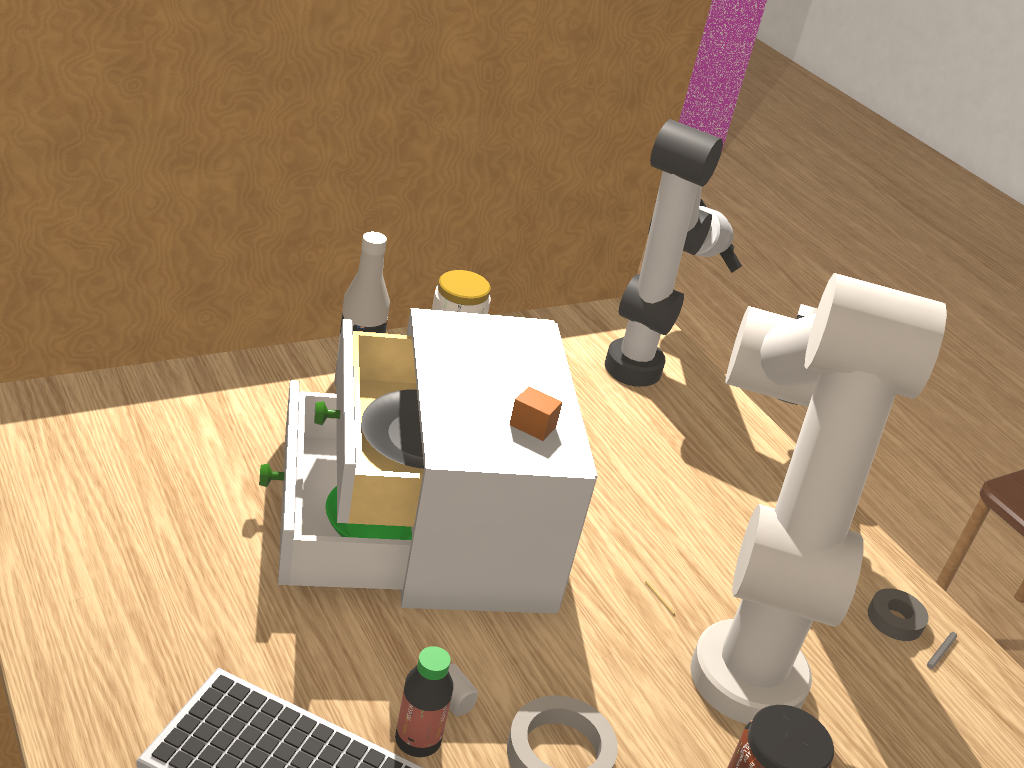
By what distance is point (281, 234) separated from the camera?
1670mm

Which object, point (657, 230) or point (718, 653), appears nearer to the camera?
point (718, 653)

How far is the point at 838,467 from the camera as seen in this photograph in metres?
1.191

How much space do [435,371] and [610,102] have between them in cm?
62.8

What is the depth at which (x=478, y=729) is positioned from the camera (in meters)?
1.242

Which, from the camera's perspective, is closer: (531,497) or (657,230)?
(531,497)

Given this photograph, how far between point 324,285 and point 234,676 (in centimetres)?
68.7

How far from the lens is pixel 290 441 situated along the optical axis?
140.9cm

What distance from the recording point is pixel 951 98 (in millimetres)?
5203

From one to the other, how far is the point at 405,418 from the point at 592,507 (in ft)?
0.911

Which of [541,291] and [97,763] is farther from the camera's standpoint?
[541,291]

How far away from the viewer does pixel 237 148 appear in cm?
156.2

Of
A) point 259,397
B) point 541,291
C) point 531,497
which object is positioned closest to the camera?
point 531,497

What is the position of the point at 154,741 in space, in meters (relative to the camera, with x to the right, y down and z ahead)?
(-0.336, 0.336, 1.147)

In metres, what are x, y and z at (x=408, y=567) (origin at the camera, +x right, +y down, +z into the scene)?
(-0.112, 0.199, 1.322)

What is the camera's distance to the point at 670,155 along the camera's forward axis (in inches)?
61.54

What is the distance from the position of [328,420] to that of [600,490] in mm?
361

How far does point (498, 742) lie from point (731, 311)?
109.68 inches

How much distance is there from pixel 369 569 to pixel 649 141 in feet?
2.877

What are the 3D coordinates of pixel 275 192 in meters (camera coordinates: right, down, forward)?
(-0.315, -0.255, 1.627)

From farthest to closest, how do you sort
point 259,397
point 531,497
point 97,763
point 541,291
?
point 541,291
point 259,397
point 531,497
point 97,763

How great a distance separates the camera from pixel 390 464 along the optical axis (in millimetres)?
1383

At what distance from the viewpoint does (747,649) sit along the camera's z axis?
4.234ft
